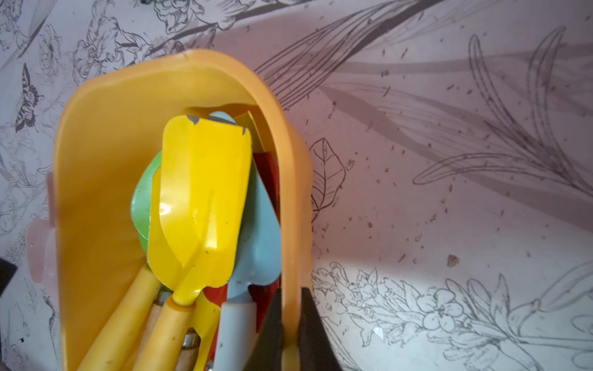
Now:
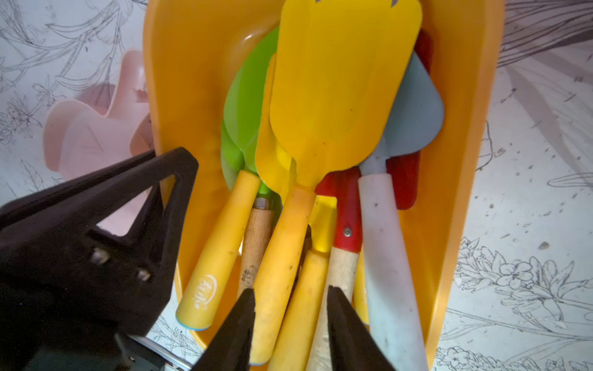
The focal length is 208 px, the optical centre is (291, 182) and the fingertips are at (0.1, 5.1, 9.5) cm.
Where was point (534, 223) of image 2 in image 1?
[424, 233]
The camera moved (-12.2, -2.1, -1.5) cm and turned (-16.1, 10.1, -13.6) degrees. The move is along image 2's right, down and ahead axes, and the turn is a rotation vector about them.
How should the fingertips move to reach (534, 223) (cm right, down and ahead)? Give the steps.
Same point in image 1: (424, 233)
Lens distortion: small
With the camera's turn undone = (424, 233) rotated by (16.1, -10.1, 13.6) degrees = (366, 194)
Disparity in x = 366 - 534 = -168 px
Pixels from centre = 366 - 291 = 75 px
Depth = (focal length * move right - pixels from centre * move ahead) / disparity = (208 * (-12.2) - 75 * (-1.5)) / (-168) = (-2537.6 - (-112.5)) / (-168) = -2425.1 / (-168) = 14.4 cm
Right of the camera ~ 16.8 cm
Down from the camera ~ 2.7 cm
Offset = (right, down, depth) - fingertips = (16.8, 2.7, 14.4) - (0.1, 5.1, 9.5) = (16.7, -2.4, 4.9) cm
Between the fingers? no
